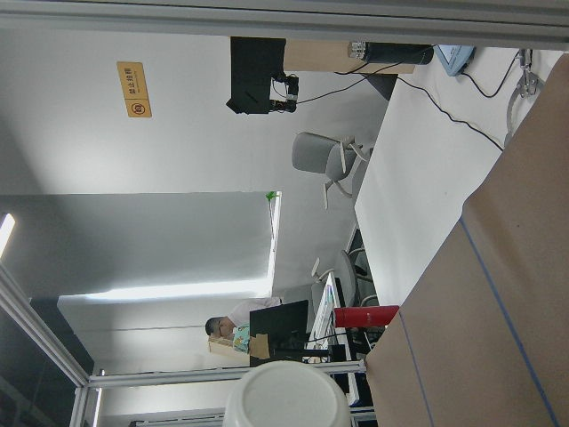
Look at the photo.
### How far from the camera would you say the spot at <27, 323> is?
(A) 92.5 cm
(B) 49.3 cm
(A) 92.5 cm

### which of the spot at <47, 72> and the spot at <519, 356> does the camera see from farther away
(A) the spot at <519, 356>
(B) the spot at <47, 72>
(B) the spot at <47, 72>

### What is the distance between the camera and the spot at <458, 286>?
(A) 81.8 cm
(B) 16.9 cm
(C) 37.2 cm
(A) 81.8 cm

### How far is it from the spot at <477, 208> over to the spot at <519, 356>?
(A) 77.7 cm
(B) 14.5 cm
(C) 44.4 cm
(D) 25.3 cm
(D) 25.3 cm

